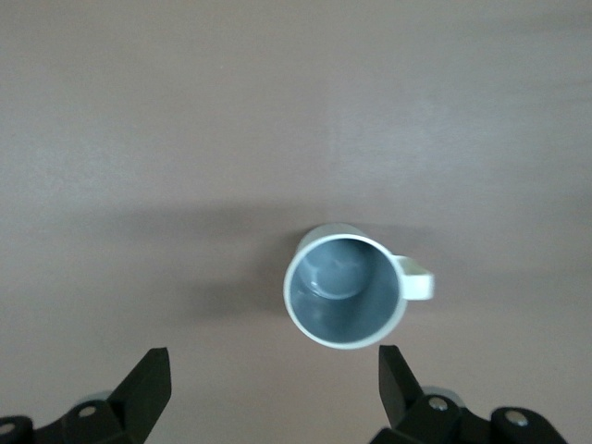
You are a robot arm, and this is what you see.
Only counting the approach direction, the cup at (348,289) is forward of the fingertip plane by 162 millimetres.
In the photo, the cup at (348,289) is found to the right of the gripper.
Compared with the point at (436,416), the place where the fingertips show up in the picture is higher.
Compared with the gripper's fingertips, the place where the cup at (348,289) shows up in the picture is higher.
